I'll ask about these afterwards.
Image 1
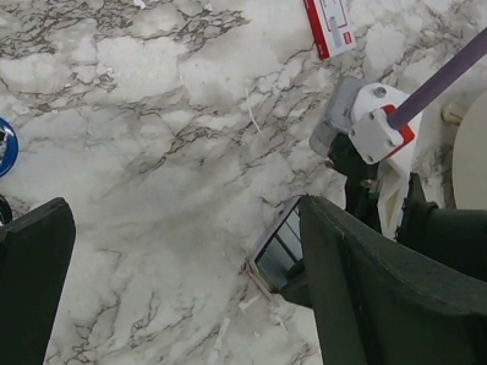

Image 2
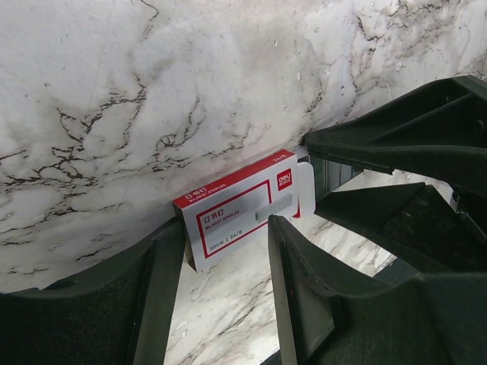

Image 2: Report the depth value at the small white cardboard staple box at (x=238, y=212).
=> 15.7 cm.
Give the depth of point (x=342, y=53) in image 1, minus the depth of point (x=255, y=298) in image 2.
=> 20.9 cm.
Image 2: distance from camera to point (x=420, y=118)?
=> 15.3 cm.
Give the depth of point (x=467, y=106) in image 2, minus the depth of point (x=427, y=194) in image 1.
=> -36.5 cm.
